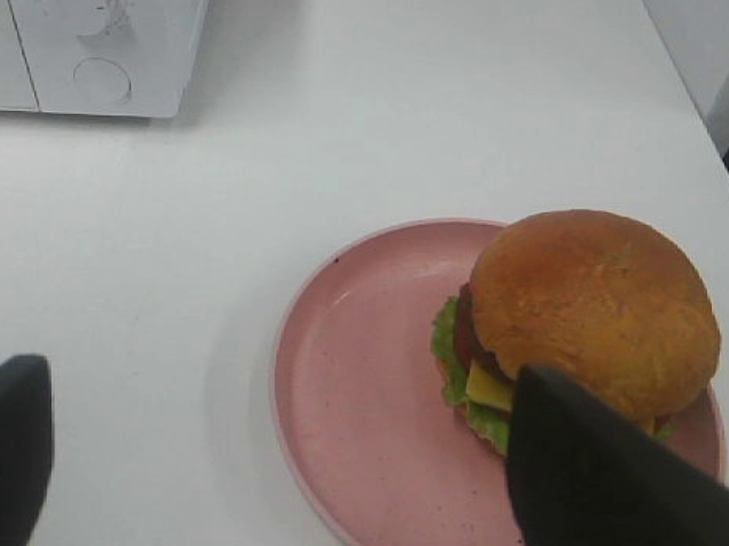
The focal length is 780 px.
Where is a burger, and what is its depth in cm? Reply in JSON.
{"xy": [593, 304], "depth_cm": 31.0}
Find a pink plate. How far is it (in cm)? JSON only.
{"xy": [359, 365], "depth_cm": 39.3}
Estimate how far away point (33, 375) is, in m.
0.105
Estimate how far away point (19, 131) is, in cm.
52.2
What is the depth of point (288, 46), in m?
0.593
